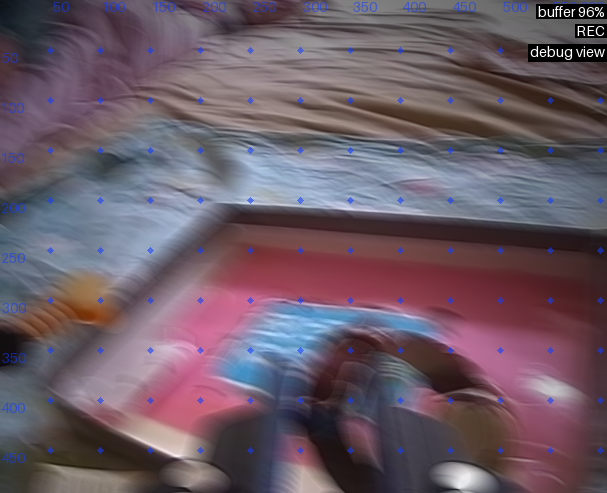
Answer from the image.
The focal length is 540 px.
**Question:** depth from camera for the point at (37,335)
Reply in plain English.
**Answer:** Somewhere near 0.228 m.

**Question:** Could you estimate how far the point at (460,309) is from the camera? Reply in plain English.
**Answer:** Looks like 0.336 m.

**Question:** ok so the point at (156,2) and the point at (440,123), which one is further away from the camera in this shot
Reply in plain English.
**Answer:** The point at (156,2) is the farther one.

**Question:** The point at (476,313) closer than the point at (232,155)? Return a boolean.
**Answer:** True

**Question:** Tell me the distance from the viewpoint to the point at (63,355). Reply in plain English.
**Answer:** 0.319 m.

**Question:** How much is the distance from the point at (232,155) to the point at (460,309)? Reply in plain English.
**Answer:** Estimated: 0.385 m.

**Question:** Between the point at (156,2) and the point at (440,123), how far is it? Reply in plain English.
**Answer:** That's roughly 0.905 m.

